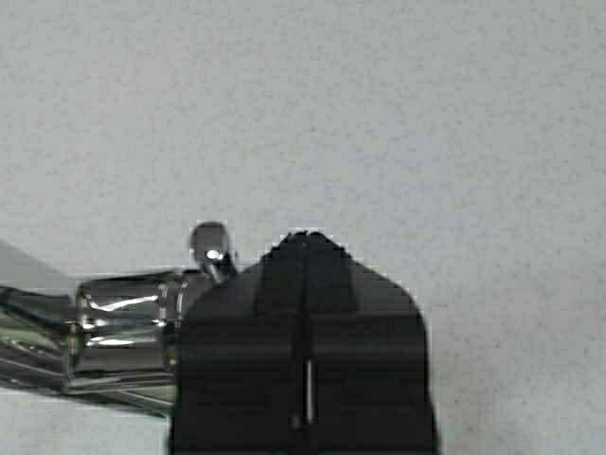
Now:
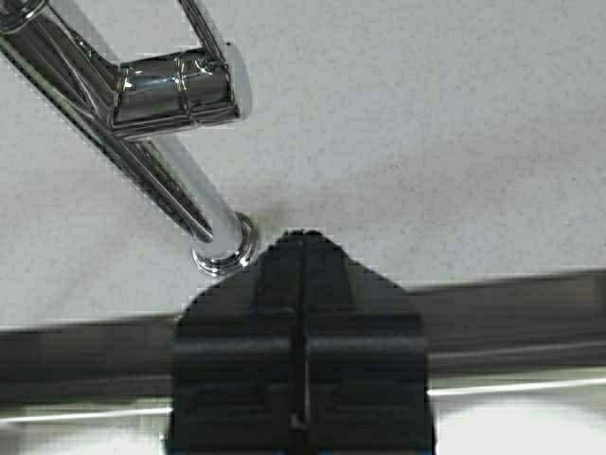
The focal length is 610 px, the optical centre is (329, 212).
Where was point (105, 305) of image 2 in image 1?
out of view
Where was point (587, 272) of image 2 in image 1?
out of view
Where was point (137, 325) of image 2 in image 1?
out of view
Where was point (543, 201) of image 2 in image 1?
out of view
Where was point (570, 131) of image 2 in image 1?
out of view
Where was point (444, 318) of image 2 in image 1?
out of view
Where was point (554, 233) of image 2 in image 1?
out of view
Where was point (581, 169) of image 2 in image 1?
out of view
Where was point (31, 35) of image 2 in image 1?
out of view
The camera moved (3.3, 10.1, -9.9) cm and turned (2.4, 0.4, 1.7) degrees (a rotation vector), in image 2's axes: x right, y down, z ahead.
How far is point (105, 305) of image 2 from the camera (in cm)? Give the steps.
Match in image 1: out of view, so can't triangulate
Depth by eye ≈ 47.1 cm
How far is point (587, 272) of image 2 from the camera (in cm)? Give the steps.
Match in image 1: out of view, so can't triangulate
Depth by eye ≈ 41.0 cm
